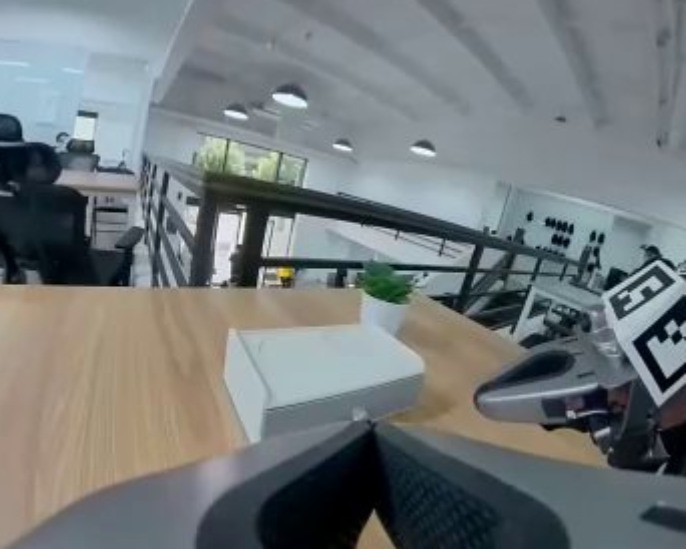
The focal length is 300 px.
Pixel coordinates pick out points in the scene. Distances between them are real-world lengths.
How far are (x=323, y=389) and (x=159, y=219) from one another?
203.2 centimetres

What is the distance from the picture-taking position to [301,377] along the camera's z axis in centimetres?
35.2

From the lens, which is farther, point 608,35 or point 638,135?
point 638,135

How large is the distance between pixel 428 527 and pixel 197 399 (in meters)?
0.379

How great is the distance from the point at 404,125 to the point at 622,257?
531.8cm

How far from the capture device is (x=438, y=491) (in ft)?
0.226

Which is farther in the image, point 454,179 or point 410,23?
point 454,179

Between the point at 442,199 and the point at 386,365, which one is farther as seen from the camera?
the point at 442,199

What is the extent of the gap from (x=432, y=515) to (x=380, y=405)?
1.103ft

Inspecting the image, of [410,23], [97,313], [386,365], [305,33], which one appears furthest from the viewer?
[305,33]

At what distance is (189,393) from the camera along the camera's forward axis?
1.228 feet

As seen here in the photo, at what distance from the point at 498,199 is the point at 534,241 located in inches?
45.03

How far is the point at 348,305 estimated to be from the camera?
2.677ft

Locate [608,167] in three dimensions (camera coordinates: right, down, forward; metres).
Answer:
(4.705, -1.972, 4.079)

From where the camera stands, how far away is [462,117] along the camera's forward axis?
5576 millimetres

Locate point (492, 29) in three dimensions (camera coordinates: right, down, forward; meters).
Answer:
(1.860, -3.233, 3.013)

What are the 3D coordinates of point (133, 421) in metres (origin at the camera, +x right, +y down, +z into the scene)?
(-0.247, 0.169, 0.300)

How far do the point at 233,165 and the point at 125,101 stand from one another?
2460 mm

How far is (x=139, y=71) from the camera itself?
3851mm

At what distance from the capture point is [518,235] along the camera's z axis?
5.583m

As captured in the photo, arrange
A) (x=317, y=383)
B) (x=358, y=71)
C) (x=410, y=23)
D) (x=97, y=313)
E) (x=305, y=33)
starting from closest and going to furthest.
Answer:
(x=317, y=383) < (x=97, y=313) < (x=410, y=23) < (x=305, y=33) < (x=358, y=71)

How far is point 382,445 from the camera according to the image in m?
0.096

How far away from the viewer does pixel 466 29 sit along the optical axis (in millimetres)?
3206
